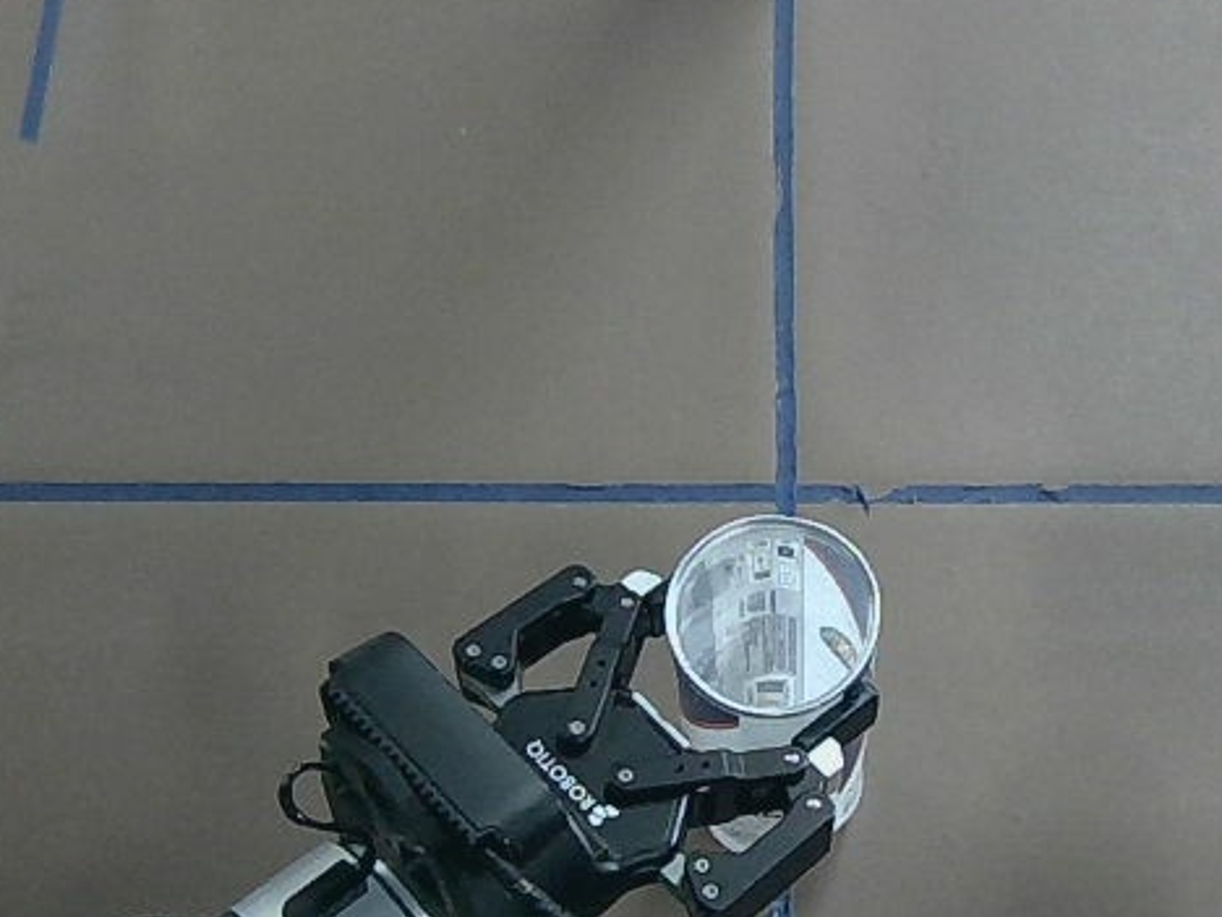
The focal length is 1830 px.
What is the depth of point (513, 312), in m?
0.93
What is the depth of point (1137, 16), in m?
1.00
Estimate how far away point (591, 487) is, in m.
0.90
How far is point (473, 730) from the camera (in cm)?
52.8
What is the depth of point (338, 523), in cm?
89.2
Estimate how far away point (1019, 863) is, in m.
0.83
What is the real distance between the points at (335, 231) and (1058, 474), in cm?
39.4
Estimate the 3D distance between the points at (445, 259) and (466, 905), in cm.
49.5
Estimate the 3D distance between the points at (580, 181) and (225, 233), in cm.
18.5
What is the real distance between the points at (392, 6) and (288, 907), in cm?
63.0
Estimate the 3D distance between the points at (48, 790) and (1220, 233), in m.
0.64
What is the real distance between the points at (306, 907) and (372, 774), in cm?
6.1
